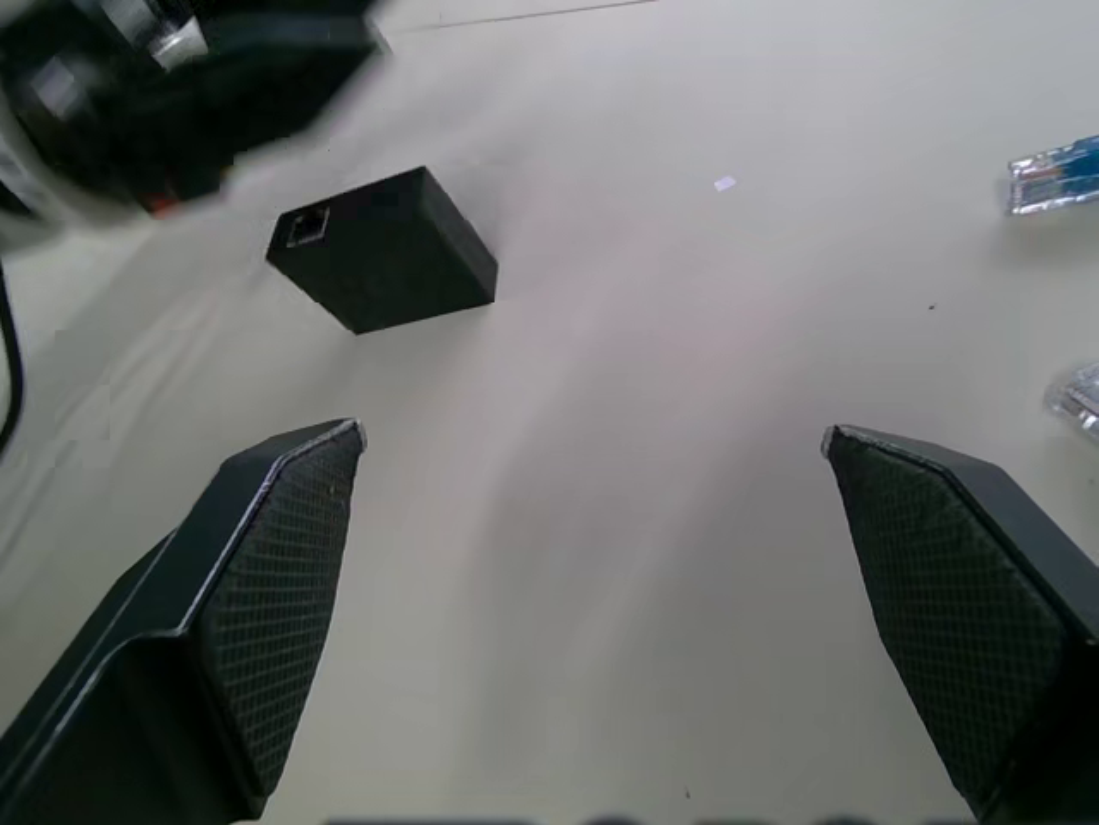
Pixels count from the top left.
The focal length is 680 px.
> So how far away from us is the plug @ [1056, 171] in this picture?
That's 0.141 m.
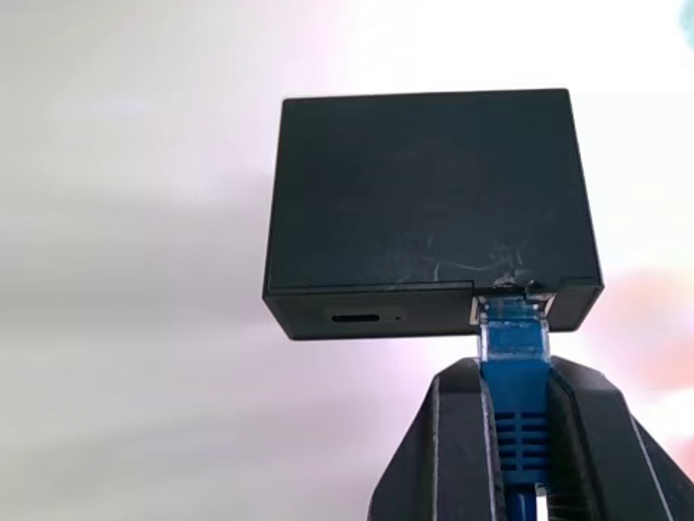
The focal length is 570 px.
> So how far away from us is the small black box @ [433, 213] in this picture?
That's 0.099 m.
